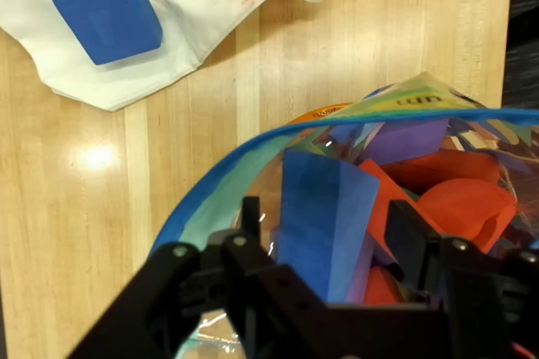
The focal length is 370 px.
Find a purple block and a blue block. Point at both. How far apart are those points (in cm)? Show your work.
Purple block: pixel (407, 140), depth ≈ 29.0 cm
Blue block: pixel (114, 25), depth ≈ 36.7 cm
Difference across the image ≈ 29.0 cm
Depth difference = 36.7 - 29.0 = 7.7 cm
Distance = √(difference across the image² + depth difference²) = √(29.0² + 7.7²) = 30.0 cm
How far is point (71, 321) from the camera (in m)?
0.475
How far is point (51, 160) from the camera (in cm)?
44.7
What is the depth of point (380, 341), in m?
0.084
